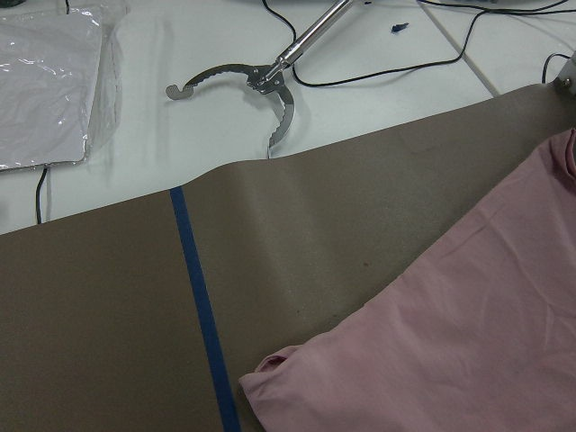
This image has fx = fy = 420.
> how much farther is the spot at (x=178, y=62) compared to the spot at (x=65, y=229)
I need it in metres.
0.259
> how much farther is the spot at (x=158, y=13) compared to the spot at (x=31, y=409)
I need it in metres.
0.385
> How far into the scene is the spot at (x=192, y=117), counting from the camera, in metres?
0.534
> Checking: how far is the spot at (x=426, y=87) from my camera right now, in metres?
0.552
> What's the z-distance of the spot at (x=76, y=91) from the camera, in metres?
0.553
